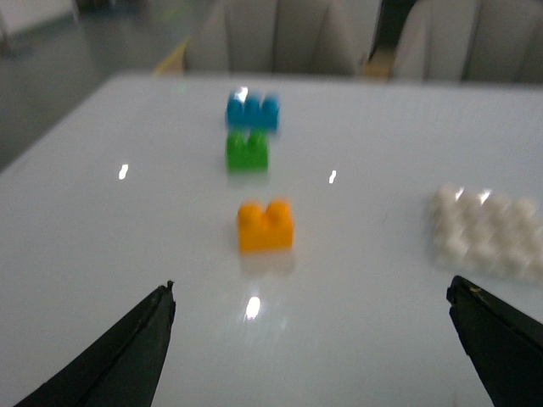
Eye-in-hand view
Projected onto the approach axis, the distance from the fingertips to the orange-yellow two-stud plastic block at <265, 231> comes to 236 millimeters.
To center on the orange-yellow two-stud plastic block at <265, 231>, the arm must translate left.
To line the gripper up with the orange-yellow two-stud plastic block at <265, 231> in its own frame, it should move 16 millimeters left and 140 millimeters down.
